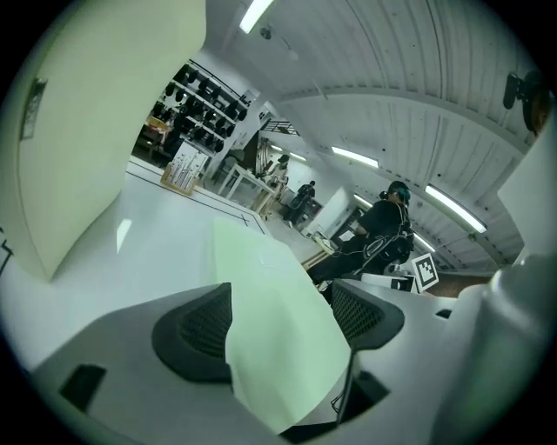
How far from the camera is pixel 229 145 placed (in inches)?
112.74

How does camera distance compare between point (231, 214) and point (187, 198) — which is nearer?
point (187, 198)

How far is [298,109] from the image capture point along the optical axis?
2.944 metres

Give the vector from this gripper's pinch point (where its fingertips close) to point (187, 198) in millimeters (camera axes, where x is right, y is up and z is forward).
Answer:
(-288, 115, 236)

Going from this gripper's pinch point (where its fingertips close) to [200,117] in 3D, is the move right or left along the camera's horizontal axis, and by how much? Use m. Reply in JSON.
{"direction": "left", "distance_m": 1.568}

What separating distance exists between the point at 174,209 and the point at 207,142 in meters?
2.822

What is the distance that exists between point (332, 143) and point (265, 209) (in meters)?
2.839

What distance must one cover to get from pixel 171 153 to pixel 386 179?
4.557 metres

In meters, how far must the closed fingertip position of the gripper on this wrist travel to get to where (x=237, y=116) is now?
3.316

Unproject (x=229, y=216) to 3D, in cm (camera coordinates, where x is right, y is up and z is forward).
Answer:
(-17.9, 0.8, 44.2)

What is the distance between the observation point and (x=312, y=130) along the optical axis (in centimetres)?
356.0

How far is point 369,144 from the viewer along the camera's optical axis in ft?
7.664

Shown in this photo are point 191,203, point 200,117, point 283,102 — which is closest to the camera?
point 191,203

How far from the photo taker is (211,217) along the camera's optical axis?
1.174 ft

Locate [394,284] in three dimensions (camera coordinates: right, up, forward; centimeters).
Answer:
(19.1, -11.1, 16.6)

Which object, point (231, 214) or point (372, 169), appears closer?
point (231, 214)

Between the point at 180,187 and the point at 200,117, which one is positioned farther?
the point at 200,117

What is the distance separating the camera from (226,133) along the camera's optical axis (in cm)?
235.6

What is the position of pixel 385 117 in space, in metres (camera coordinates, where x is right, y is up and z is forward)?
(1.667, 1.621, 1.445)

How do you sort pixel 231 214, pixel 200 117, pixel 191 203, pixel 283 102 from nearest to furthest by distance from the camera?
pixel 191 203 < pixel 231 214 < pixel 200 117 < pixel 283 102

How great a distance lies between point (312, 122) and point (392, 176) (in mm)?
2564

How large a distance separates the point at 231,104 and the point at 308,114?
1963mm

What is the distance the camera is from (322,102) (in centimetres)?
216.6

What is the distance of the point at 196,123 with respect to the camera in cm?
193.9

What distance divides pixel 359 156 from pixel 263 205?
2295 millimetres

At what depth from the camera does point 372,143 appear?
2225 mm
